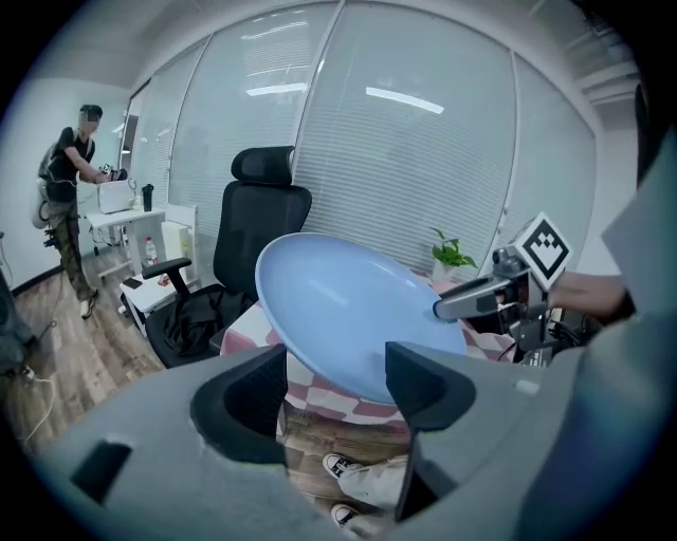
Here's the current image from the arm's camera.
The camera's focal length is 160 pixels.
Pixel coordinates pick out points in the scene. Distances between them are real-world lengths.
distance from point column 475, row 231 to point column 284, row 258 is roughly 94 cm
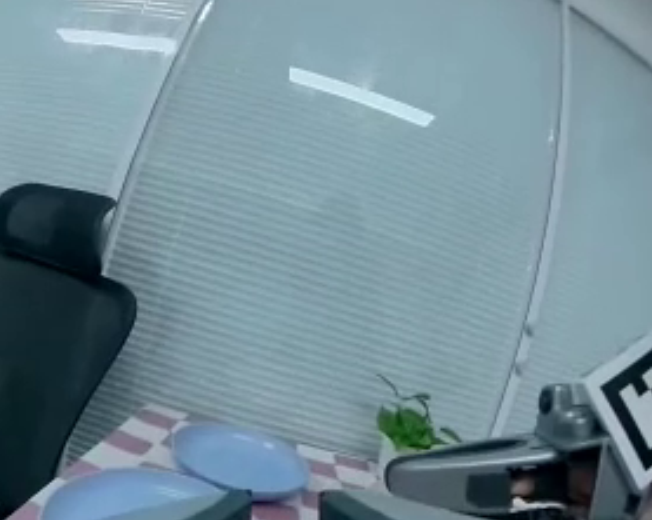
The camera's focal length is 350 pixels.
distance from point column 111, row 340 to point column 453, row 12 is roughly 130 cm
